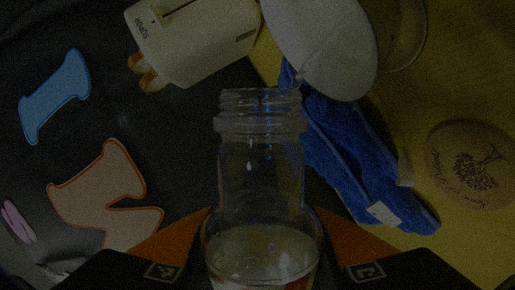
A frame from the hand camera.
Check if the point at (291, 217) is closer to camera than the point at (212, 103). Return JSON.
{"value": true}
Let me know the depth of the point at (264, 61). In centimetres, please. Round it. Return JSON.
{"value_cm": 40}
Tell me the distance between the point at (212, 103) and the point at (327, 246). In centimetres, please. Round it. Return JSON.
{"value_cm": 42}
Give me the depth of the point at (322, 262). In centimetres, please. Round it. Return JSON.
{"value_cm": 9}
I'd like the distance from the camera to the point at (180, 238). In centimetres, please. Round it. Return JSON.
{"value_cm": 10}
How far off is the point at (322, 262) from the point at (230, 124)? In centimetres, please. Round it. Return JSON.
{"value_cm": 9}
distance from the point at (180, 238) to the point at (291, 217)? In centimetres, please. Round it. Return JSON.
{"value_cm": 6}
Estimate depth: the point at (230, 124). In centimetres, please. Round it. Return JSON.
{"value_cm": 9}
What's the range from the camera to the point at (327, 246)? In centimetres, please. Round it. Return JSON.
{"value_cm": 10}
